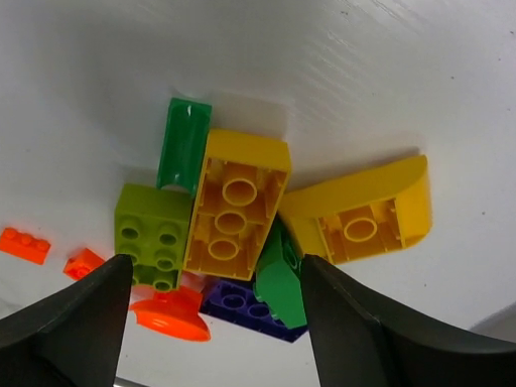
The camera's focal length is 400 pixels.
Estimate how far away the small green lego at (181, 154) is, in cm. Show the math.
True size ≈ 3.2 cm
Edges: (176, 184), (191, 102)
Size in pixels = √((191 − 176)² + (184 − 102)²) = 83 px
Distance from the camera = focal length × true size / size in pixels = 400 × 3.2 / 83 = 15.4 cm
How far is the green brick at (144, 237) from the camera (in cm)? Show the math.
True size ≈ 3.0 cm
Edges: (114, 232), (186, 244)
Size in pixels = √((186 − 114)² + (244 − 232)²) = 73 px
Distance from the camera = focal length × true size / size in pixels = 400 × 3.0 / 73 = 16.4 cm
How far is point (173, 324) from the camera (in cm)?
20.1
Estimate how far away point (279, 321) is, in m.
0.220
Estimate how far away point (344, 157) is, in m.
0.163
